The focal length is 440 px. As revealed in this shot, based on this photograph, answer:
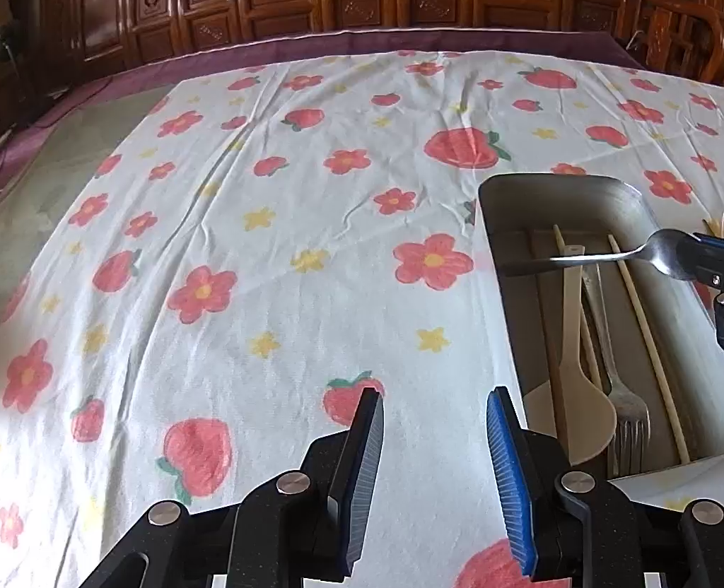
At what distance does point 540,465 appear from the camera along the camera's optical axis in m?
0.080

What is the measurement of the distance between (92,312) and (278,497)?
0.319 m

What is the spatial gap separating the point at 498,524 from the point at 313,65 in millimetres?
639

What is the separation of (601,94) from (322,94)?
1.224 feet

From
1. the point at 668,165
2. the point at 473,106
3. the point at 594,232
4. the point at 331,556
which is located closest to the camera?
the point at 331,556

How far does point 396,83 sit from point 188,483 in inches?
19.77

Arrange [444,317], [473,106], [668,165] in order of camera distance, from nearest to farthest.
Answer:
1. [444,317]
2. [668,165]
3. [473,106]

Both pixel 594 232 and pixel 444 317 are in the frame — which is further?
pixel 594 232

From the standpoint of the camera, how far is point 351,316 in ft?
0.923

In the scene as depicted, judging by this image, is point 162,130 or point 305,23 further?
point 305,23

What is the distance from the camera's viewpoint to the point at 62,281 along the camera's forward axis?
34.8cm

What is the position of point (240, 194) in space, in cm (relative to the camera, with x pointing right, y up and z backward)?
(-11.5, 9.1, -38.8)

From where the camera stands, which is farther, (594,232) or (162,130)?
(162,130)

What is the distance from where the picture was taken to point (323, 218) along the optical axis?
0.350 m

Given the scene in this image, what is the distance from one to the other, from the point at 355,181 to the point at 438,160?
81mm

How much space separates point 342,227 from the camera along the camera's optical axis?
340 millimetres

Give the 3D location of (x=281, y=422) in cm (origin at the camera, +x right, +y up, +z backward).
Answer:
(-4.7, -7.2, -23.8)

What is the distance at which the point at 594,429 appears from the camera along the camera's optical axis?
0.181m

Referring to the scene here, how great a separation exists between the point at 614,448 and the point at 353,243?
0.745 feet

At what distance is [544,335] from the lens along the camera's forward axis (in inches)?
9.88

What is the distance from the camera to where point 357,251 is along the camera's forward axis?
1.050ft

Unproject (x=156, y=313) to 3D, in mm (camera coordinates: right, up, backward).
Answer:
(-157, -14, -304)

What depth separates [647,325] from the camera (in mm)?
238
